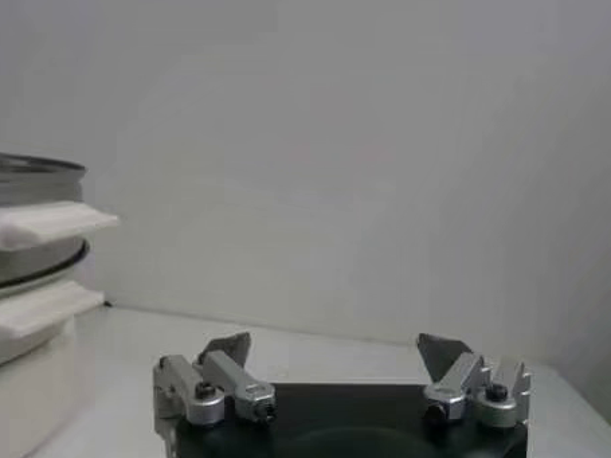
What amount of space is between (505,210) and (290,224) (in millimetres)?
279

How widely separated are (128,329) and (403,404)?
513mm

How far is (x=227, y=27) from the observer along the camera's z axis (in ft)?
1.900

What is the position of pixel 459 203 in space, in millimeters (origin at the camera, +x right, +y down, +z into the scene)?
(199, -33, 569)

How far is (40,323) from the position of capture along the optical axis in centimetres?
27.5

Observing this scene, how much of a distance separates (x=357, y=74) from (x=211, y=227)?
0.281m

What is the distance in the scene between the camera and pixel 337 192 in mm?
591

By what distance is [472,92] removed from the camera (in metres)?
0.545

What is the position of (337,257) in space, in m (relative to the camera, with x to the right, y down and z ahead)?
(0.044, 0.038, 0.604)

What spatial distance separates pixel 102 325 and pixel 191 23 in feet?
1.348

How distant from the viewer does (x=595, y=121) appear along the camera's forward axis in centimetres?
52.9

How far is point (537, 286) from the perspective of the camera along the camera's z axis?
57.1 centimetres

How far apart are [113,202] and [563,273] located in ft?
2.028

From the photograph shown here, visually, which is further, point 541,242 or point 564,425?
point 541,242

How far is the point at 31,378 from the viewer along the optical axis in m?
0.308

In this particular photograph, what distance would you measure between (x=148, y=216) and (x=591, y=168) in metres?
0.584

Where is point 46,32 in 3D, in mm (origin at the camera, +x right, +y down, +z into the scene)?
(-351, -265, 614)

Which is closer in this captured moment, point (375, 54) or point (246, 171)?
point (375, 54)

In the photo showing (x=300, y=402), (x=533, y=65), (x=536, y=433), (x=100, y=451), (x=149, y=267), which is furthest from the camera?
(x=149, y=267)

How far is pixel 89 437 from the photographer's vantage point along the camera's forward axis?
36.7 centimetres

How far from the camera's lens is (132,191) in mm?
632

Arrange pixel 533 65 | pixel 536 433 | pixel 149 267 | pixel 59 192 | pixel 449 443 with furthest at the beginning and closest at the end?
pixel 149 267 > pixel 533 65 > pixel 536 433 > pixel 59 192 > pixel 449 443

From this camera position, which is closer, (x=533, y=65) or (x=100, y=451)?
(x=100, y=451)
